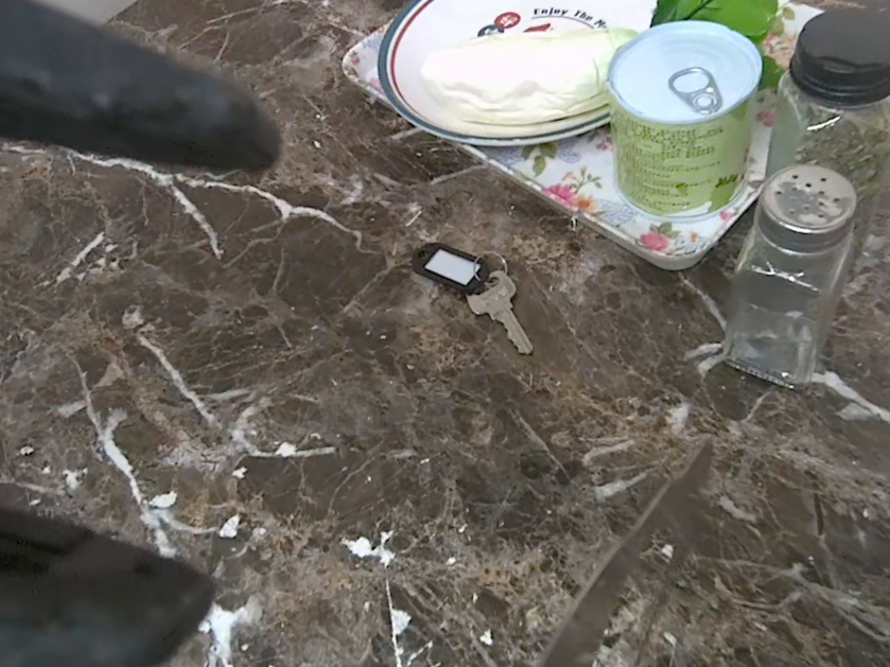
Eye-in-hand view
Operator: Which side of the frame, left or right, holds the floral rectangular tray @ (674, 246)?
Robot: right
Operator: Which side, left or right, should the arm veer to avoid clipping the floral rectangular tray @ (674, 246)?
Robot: left
